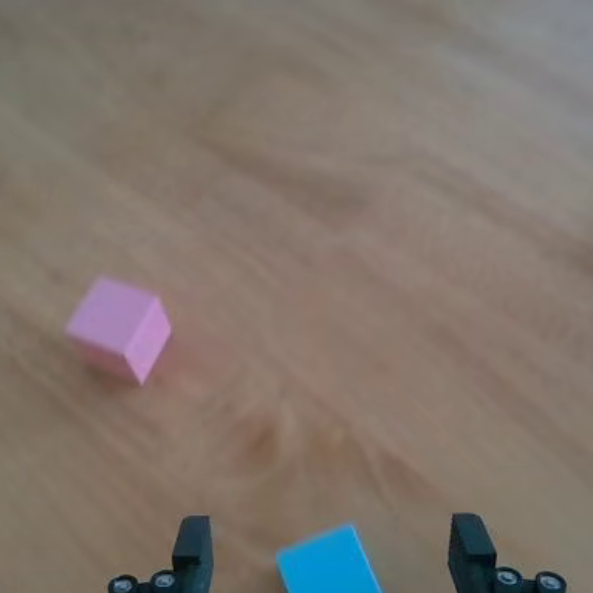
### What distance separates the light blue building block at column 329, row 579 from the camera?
21 centimeters

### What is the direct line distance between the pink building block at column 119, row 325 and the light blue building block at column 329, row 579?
13 centimeters

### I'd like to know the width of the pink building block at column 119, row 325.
4 centimeters

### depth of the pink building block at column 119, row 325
26 centimeters

